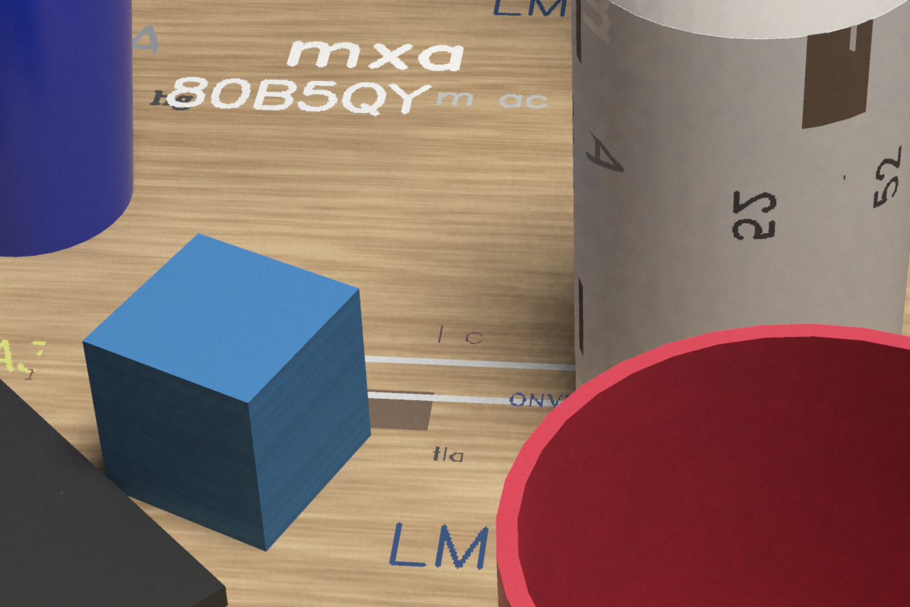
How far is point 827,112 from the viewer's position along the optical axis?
1.409 feet

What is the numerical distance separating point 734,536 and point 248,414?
111 millimetres

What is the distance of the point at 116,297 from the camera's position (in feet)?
1.812

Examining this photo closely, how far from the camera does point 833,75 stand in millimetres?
425

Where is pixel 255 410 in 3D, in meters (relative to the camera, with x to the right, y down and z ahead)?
(-0.038, 0.020, 0.465)

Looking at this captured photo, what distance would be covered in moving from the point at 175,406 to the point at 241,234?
0.101m

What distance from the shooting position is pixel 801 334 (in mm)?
368

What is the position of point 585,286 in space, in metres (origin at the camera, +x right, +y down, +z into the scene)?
(0.026, -0.003, 0.480)

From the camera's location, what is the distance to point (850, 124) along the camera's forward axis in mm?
433

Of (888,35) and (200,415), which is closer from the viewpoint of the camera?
(888,35)

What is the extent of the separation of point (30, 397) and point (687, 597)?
0.602 ft

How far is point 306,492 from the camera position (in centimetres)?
49.4

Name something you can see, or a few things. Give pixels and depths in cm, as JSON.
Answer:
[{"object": "cube", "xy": [230, 389], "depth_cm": 46.5}]

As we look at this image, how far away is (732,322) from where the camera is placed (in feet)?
1.501

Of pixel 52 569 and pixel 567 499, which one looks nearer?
pixel 567 499

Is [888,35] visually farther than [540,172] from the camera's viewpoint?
No

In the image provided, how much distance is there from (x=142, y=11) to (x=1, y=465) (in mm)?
183

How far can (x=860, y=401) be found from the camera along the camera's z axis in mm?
374
